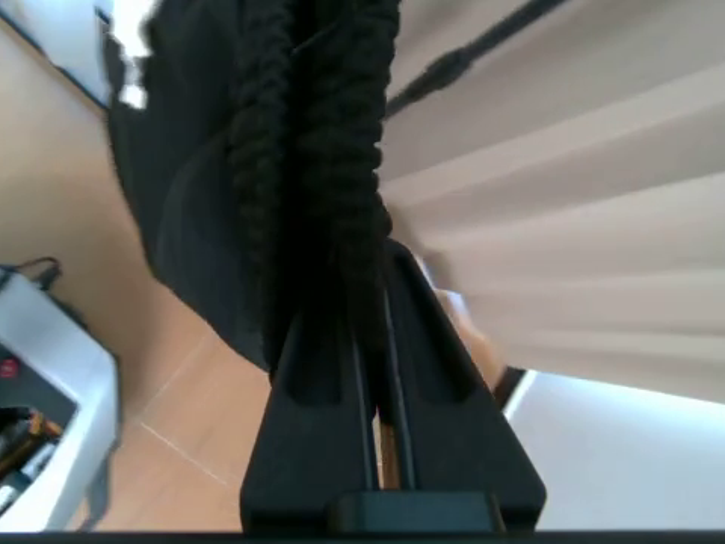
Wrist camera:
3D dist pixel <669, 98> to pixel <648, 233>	256 millimetres
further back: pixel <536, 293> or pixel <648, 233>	pixel <536, 293>
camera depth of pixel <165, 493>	1147 millimetres
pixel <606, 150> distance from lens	791 millimetres
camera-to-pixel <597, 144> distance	787 millimetres
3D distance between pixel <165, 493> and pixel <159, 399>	227 millimetres
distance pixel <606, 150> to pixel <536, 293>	483 millimetres
